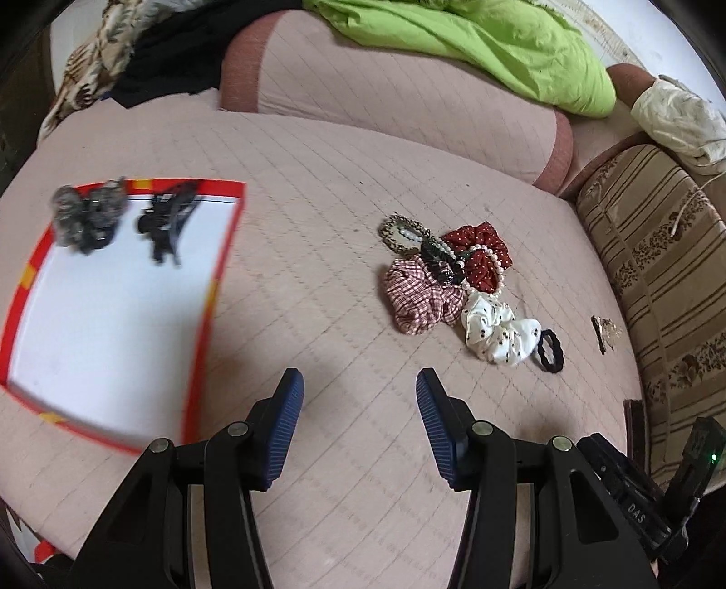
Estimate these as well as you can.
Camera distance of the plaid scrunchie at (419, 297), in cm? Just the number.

24.5

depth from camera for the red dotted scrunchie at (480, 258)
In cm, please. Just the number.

29.4

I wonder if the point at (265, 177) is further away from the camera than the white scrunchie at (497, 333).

yes

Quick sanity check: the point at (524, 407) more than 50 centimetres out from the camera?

no

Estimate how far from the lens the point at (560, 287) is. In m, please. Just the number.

0.353

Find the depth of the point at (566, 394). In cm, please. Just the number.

26.2

